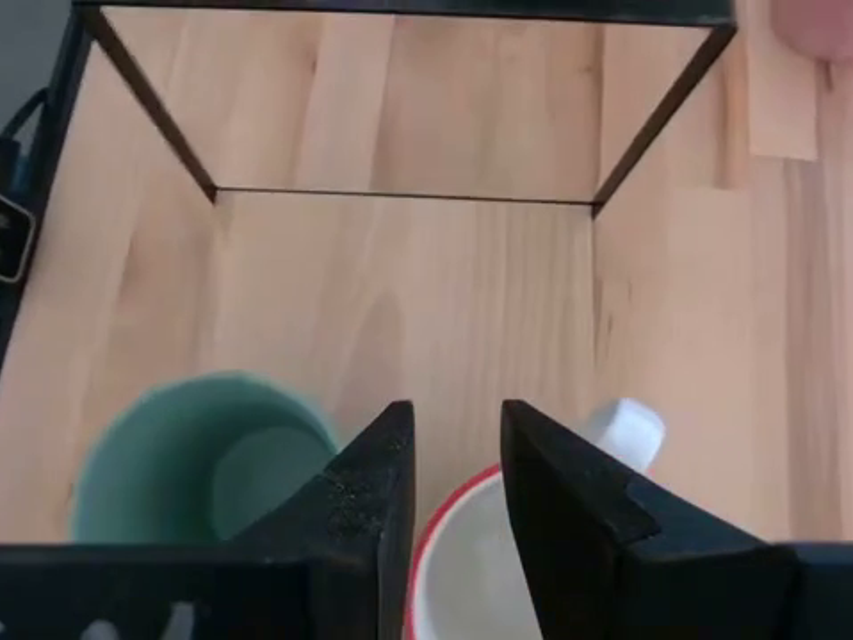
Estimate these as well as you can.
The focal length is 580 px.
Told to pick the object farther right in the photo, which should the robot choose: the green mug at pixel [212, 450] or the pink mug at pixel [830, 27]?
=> the pink mug
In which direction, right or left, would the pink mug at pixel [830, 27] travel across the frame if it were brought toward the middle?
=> left
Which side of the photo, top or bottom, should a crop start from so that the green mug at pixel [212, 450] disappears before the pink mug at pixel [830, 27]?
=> bottom
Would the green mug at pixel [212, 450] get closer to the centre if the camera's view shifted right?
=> no
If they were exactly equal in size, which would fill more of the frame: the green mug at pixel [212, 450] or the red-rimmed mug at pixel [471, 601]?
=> the red-rimmed mug
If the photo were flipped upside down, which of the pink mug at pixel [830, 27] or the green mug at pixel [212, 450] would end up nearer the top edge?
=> the green mug
